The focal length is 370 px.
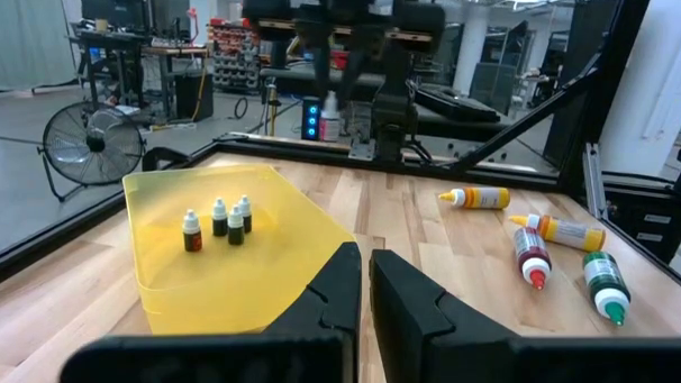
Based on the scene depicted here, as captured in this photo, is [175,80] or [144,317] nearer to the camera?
[144,317]

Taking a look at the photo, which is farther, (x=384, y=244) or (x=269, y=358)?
(x=384, y=244)

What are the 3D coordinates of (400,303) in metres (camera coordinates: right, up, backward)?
(0.012, -0.022, -0.072)

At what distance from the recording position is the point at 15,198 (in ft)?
7.824

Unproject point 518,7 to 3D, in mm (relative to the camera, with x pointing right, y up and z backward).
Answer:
(1937, 2006, -3979)

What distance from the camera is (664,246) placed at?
1.032 meters

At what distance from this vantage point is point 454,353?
51mm

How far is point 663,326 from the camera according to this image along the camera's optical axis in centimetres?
45.0

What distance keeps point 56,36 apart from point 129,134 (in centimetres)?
270.4

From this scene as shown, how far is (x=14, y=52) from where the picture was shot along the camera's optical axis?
3.974m

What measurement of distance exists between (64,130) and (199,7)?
2.721m

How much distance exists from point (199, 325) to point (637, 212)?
1.173 meters

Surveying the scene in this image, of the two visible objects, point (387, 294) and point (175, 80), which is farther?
point (175, 80)

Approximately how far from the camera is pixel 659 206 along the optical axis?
0.991 metres

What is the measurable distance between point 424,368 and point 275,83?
209.7 centimetres

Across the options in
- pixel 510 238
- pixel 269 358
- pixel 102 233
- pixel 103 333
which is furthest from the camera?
pixel 510 238

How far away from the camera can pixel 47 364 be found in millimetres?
315

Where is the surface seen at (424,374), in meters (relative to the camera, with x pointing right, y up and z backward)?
(0.014, -0.031, -0.061)

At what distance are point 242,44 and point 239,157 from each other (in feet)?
13.630

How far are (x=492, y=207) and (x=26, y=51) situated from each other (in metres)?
5.306

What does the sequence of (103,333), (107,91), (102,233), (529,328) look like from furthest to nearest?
(107,91) → (102,233) → (529,328) → (103,333)

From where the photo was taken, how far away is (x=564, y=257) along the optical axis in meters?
0.574

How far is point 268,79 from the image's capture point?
2.074 m
